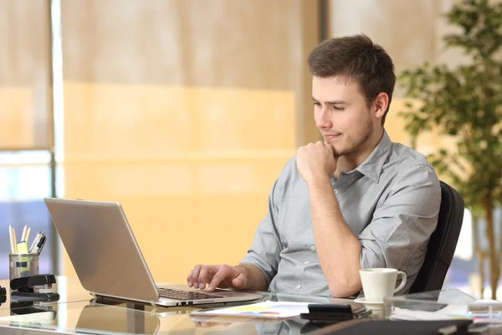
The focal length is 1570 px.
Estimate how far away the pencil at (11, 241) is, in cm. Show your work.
Edges: (10, 225), (13, 253)
Actual size parallel to the image plane ≈ 7.5 cm
Apparent size = √((13 − 10)² + (253 − 225)²) = 28 px
Distance from the camera = focal length × actual size ÷ apparent size = 1570 × 7.5 ÷ 28 = 420.5 cm
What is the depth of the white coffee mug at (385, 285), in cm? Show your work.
Edges: (360, 280), (406, 280)
Actual size parallel to the image plane ≈ 10.6 cm
Apparent size = 406 − 360 = 46 px
Distance from the camera = focal length × actual size ÷ apparent size = 1570 × 10.6 ÷ 46 = 361.8 cm
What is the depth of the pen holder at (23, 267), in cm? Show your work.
Edges: (8, 267), (39, 267)
Actual size parallel to the image plane ≈ 8.0 cm
Apparent size = 39 − 8 = 31 px
Distance from the camera = focal length × actual size ÷ apparent size = 1570 × 8.0 ÷ 31 = 405.2 cm
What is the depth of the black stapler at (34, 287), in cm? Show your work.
Edges: (9, 287), (56, 282)
Actual size parallel to the image plane ≈ 11.9 cm
Apparent size = √((56 − 9)² + (287 − 282)²) = 47 px
Distance from the camera = focal length × actual size ÷ apparent size = 1570 × 11.9 ÷ 47 = 397.5 cm
